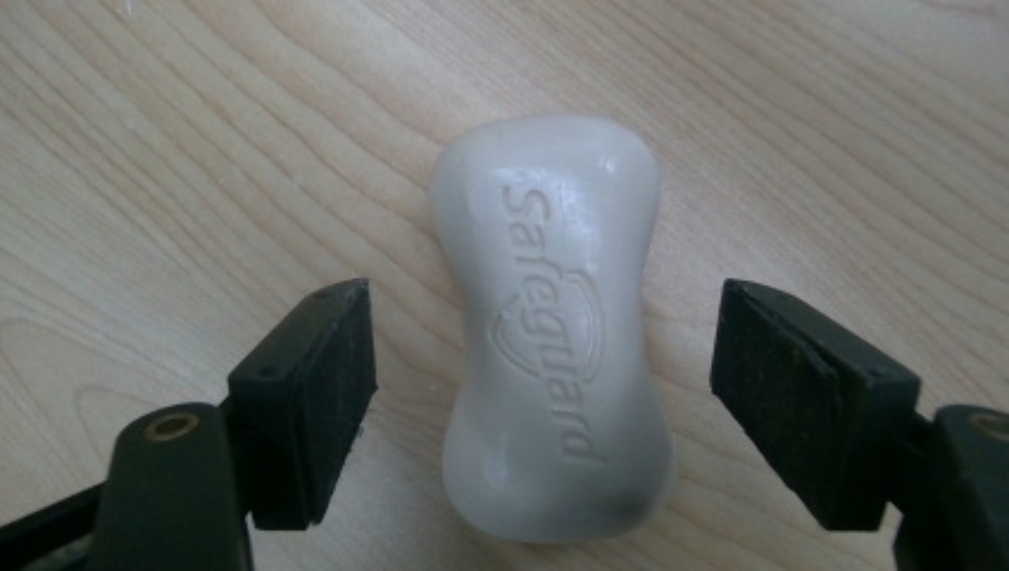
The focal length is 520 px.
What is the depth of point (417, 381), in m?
0.13
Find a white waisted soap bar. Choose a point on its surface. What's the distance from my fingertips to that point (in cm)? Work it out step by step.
Where the fingertips would meet: pixel (544, 315), depth ≈ 11.2 cm
White waisted soap bar: pixel (543, 191), depth ≈ 10.3 cm
Ahead = object depth - fingertip depth = 10.3 - 11.2 = -0.9 cm
Right of the fingertips ≈ -0.1 cm
Down from the fingertips ≈ -2.5 cm
Total distance = sqrt(ahead^2 + right^2 + down^2) = sqrt((-0.9)^2 + (-0.1)^2 + (-2.5)^2) = 2.7 cm
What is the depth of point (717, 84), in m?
0.13
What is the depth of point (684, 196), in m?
0.13
